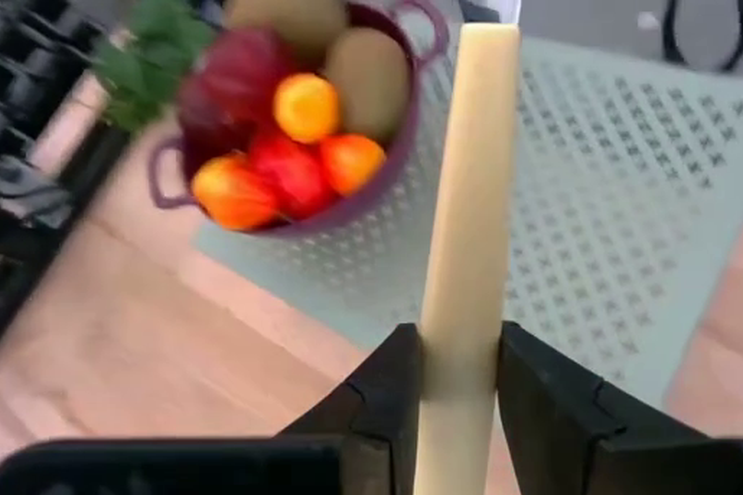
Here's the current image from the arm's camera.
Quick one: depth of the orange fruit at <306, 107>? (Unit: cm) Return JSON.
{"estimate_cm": 22.1}
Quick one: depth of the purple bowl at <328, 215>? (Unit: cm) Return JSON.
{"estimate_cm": 23.3}
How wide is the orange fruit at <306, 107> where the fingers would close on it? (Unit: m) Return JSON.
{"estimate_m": 0.031}
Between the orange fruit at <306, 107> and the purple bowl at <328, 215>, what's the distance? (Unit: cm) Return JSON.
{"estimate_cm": 5.2}
